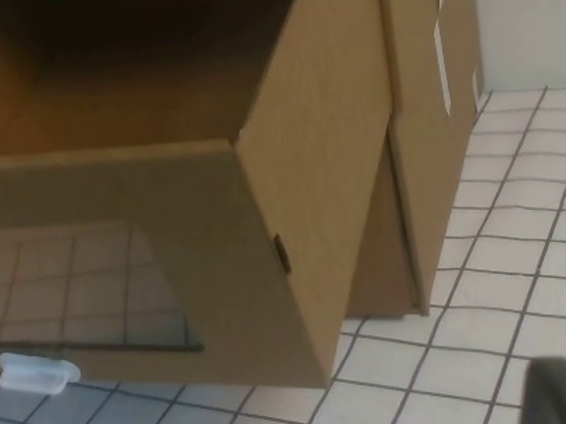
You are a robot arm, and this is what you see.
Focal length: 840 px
The range from the camera to point (466, 248) is 57.6 cm.
Measured from the camera, point (563, 6) is 70.6 cm away.
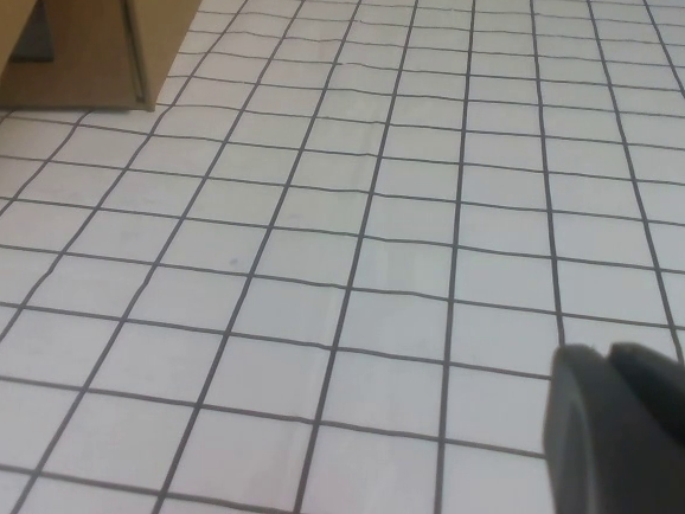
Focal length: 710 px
The range from the camera to point (149, 95) is 44.9 cm.
Measured from the camera, point (213, 74) is 49.2 cm away.
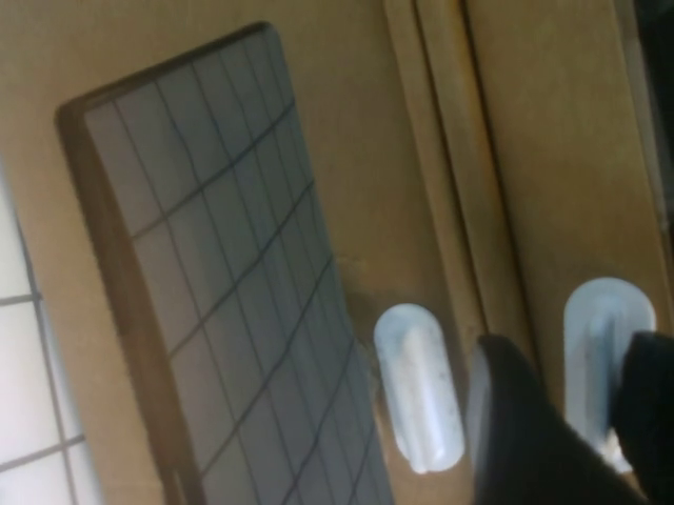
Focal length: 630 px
The range from the camera to point (526, 425) is 8.2 cm.
Measured from the camera, point (508, 437) is 8.0 cm away.
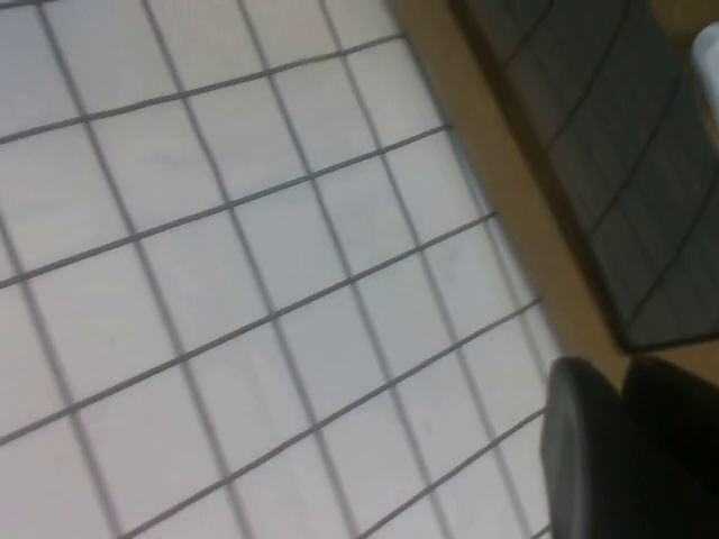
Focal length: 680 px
The range from the camera to point (300, 104) is 30.8 cm.
Measured from the camera, point (318, 265) is 29.5 cm away.
